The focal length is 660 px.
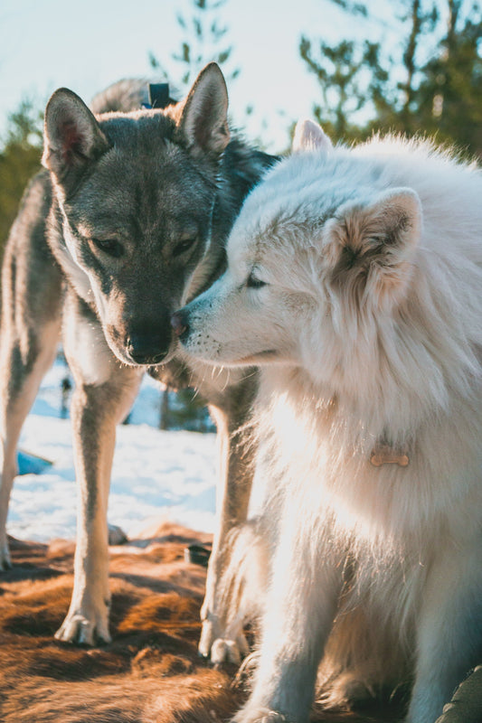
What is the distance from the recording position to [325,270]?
171cm

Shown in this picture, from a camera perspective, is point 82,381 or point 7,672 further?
point 82,381

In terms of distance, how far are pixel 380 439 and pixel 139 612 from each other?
1.63m

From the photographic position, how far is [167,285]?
2498 millimetres

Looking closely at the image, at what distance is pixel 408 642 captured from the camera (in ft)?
6.71

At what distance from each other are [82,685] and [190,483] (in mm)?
3511

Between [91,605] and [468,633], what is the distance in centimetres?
162

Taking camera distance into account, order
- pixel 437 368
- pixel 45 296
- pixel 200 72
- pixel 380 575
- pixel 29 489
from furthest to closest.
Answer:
1. pixel 29 489
2. pixel 45 296
3. pixel 200 72
4. pixel 380 575
5. pixel 437 368

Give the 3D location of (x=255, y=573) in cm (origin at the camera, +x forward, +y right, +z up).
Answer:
(253, 6, -82)

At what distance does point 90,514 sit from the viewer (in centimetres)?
287

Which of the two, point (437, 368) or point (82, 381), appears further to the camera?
point (82, 381)

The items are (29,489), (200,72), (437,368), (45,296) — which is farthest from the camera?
(29,489)

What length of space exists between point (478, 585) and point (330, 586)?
18.5 inches

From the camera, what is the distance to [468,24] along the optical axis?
9.86m

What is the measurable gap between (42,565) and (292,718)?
1954mm

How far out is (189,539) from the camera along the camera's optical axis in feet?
13.3

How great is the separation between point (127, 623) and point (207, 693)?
0.75 meters

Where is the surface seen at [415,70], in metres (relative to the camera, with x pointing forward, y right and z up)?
(9.80, 2.61, 4.35)

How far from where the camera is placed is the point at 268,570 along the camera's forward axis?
2473mm

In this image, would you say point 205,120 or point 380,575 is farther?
point 205,120

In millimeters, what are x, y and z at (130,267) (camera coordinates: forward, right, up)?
(2502, -421, 357)

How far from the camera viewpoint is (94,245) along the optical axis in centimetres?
256

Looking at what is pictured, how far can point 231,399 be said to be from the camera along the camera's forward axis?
108 inches
